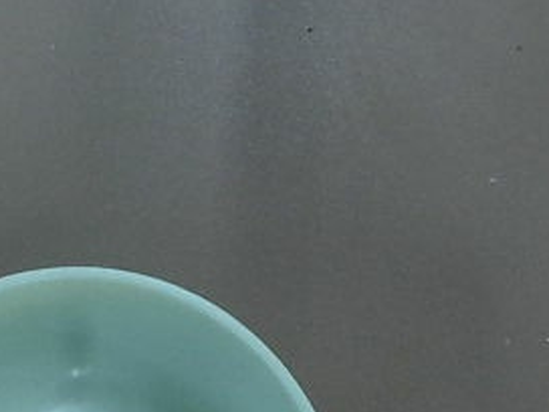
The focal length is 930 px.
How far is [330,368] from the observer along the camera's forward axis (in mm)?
289

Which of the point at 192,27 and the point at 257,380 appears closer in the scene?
the point at 257,380

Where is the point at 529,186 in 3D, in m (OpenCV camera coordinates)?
(0.081, -0.006, 0.304)

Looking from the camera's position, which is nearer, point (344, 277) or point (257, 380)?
point (257, 380)

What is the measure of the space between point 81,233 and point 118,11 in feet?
0.250

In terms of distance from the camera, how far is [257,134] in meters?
0.304

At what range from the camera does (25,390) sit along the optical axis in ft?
0.884

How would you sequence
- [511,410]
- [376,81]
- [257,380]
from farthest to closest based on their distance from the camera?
[376,81] → [511,410] → [257,380]

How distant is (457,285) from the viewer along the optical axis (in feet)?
0.972

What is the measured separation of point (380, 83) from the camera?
0.309 m

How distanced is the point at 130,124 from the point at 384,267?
0.094 meters

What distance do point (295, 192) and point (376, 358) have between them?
5.8 cm

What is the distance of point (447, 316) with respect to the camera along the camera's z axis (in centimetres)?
29.4

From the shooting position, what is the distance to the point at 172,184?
299 mm

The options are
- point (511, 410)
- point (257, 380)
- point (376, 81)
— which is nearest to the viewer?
point (257, 380)

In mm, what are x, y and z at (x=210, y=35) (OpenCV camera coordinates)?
(-21, -57, 310)

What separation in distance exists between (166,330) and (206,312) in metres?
0.019

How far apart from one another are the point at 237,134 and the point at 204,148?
0.012m

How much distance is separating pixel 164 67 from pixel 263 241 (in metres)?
0.067

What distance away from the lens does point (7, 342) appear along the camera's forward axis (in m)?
0.251

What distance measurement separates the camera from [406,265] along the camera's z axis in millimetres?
297

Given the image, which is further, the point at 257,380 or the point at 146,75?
the point at 146,75

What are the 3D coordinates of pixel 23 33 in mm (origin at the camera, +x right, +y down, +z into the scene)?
(-84, -58, 307)
